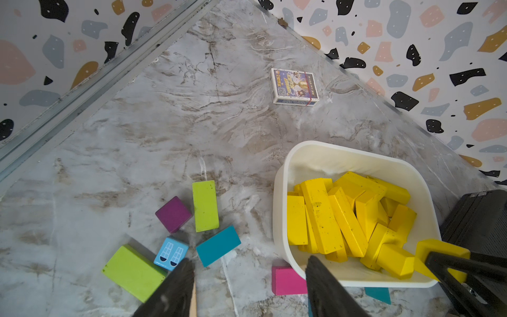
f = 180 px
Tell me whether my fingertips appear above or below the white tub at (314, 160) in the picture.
In the picture, the fingertips are below the white tub at (314, 160).
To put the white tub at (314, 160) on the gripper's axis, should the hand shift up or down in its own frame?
In the gripper's frame, the vertical direction toward the white tub at (314, 160) is down.
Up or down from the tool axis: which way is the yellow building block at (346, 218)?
For pointing at the yellow building block at (346, 218), the required vertical shift in the gripper frame is down.
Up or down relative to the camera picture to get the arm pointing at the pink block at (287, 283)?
In the camera picture, the jaws need to travel toward the pink block at (287, 283) by going down.
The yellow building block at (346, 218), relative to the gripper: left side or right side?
With respect to the fingers, the yellow building block at (346, 218) is located on the right.
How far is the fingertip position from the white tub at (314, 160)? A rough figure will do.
The distance separating the white tub from the fingertips is 21 cm.
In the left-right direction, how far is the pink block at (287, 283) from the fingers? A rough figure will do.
The left/right gap between the gripper fingers and the pink block at (287, 283) measures 5 cm to the right.
